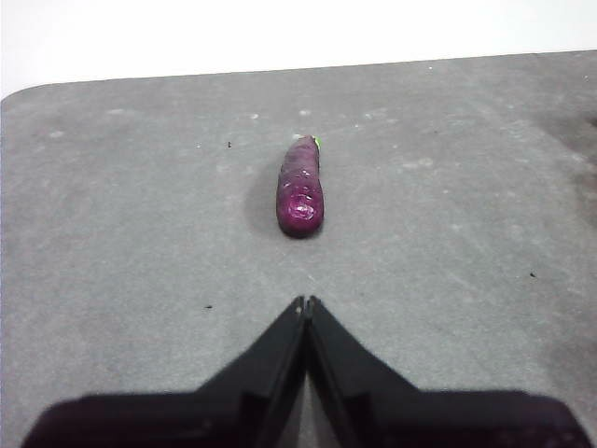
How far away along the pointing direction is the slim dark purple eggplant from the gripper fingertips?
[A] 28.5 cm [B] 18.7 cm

B

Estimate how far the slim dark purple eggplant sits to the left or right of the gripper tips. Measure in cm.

left by 0.4 cm

